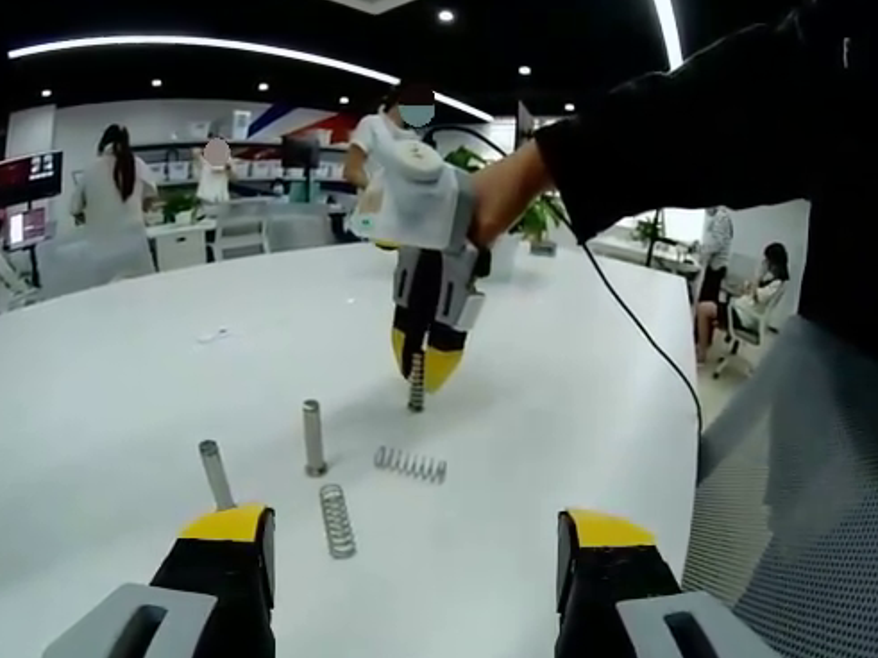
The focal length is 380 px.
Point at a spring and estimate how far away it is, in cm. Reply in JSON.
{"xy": [422, 467], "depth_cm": 27.5}
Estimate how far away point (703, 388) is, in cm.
223.4
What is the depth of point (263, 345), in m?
0.468
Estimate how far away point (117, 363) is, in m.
0.372
